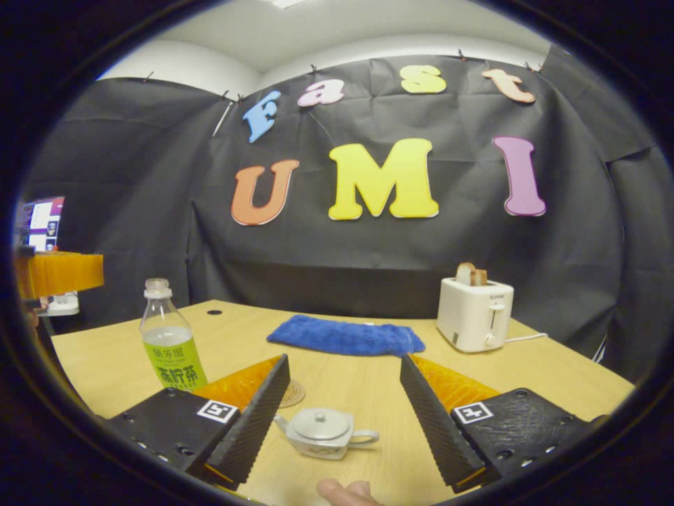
Tell me if pixel (515, 225) is beyond 1300 mm from the camera. Answer yes or no.
No.

Tell me if pixel (519, 204) is beyond 260 mm from the camera. Answer yes or no.
Yes.

Tell me if pixel (242, 136) is beyond 2000 mm from the camera. Answer yes or no.
No.

